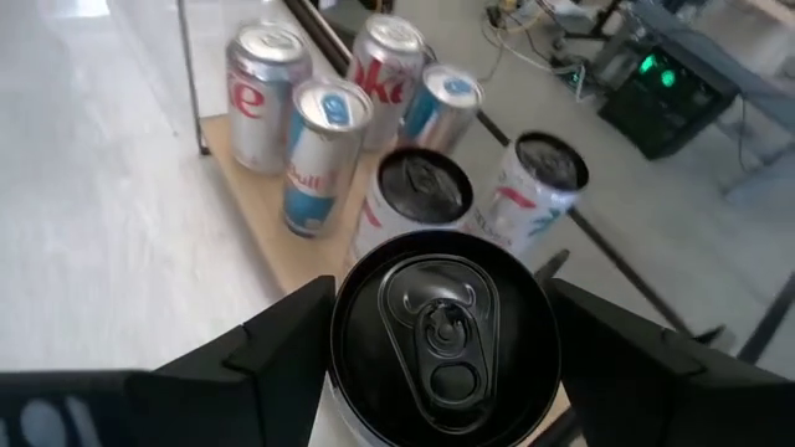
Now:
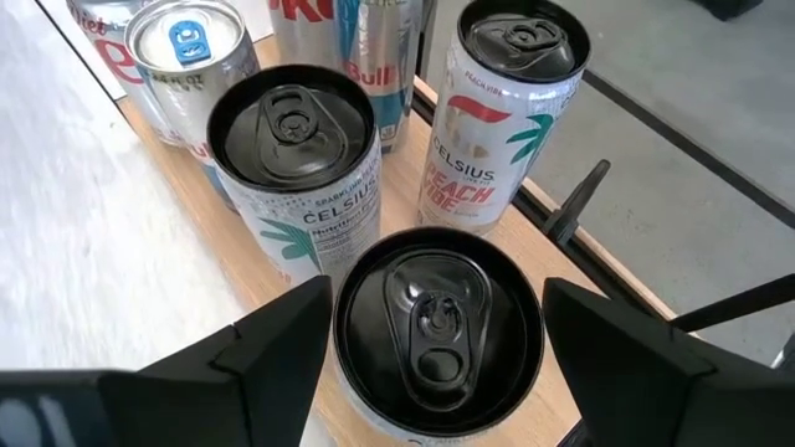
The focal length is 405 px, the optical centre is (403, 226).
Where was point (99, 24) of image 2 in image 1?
[251, 75]
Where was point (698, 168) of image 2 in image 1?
[622, 278]
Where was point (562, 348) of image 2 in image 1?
on the gripper
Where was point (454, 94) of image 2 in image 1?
[502, 186]
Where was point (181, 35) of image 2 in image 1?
[330, 103]
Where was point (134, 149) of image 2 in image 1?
[194, 159]
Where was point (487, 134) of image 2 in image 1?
[518, 215]
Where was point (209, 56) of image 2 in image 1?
[347, 123]
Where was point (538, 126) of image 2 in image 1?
[551, 216]
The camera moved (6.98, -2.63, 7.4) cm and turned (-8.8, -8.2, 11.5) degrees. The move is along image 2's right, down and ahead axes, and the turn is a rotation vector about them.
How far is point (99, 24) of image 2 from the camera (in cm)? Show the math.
In image 1: (251, 75)
Lens distortion: small
With the camera's turn undone = (251, 75) rotated by (8.8, 8.2, -11.5) degrees = (273, 38)
Shift in x = 273 - 99 = 174 px
Pixels from centre = 273 - 403 = -130 px
Depth = (focal length * move right - pixels from centre * move ahead) / shift = (405 * 6.98 - (-130) * 7.4) / 174 = (2826.9 - (-962)) / 174 = 3788.9 / 174 = 21.8 cm
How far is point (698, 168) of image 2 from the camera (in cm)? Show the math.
In image 1: (622, 278)
Lens distortion: small
With the camera's turn undone = (622, 278) rotated by (8.8, 8.2, -11.5) degrees = (704, 163)
Shift in x = 704 - 698 = 6 px, too small to triangulate
Depth by eye ≈ 141.2 cm
